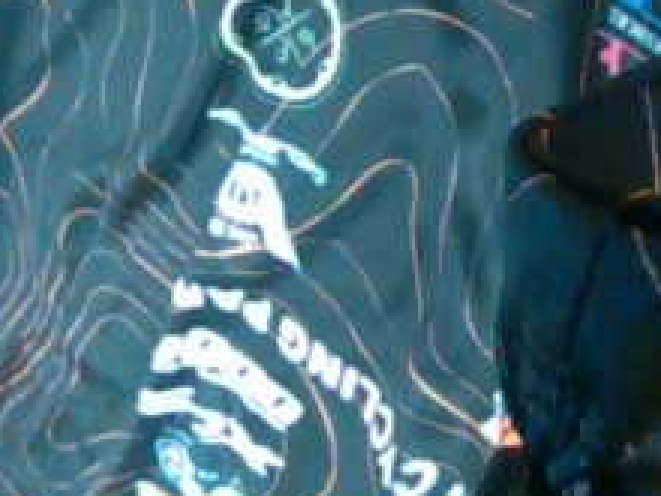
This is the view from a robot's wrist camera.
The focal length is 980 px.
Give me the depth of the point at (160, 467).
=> Approx. 39.2 cm.
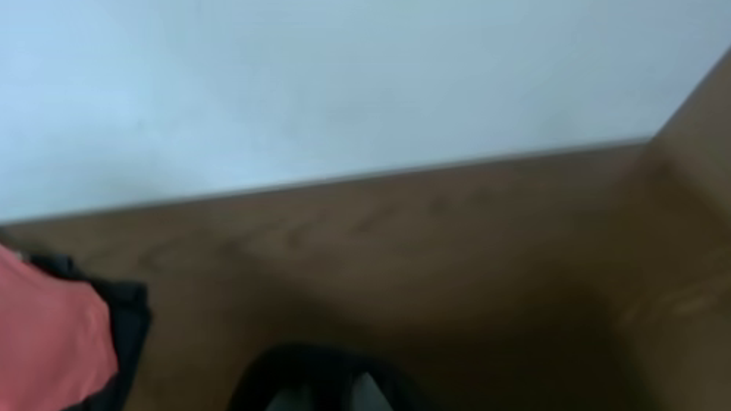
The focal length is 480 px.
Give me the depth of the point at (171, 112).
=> Approx. 57.8 cm.
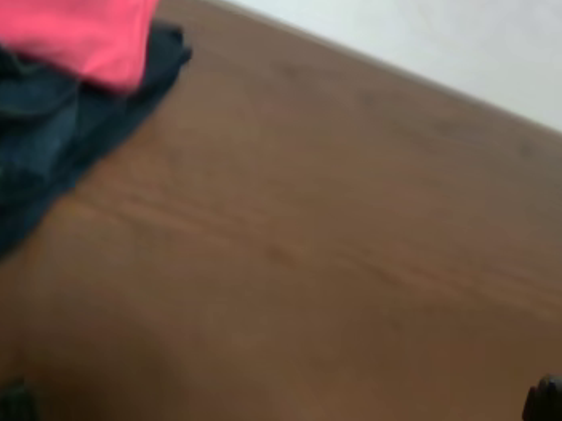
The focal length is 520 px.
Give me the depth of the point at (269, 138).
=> Approx. 43.5 cm.
